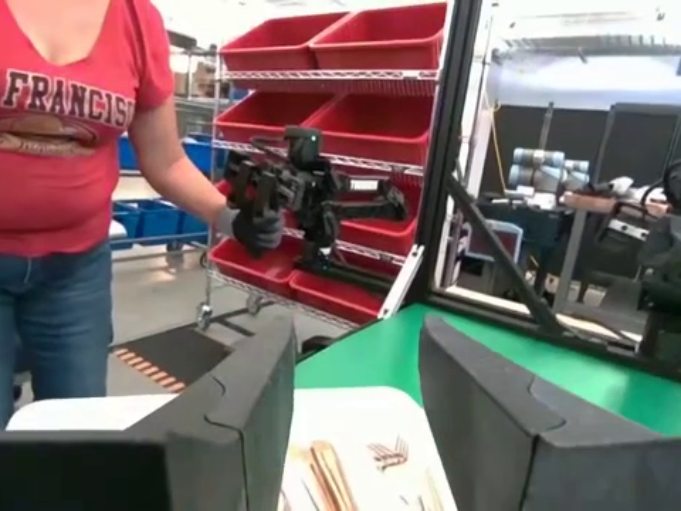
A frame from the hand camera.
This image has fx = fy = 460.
measured distance the spot at pixel (159, 337) to the spot at pixel (148, 212) (centimetres): 118.3
nearer of the spot at pixel (461, 136) and the spot at pixel (126, 364): spot at pixel (461, 136)
nearer to lens (the spot at pixel (159, 337) / the spot at pixel (458, 162)): spot at pixel (458, 162)
nearer of the spot at pixel (148, 212) and the spot at pixel (529, 425): spot at pixel (529, 425)
the spot at pixel (595, 389) z-depth (centimetres): 58.1
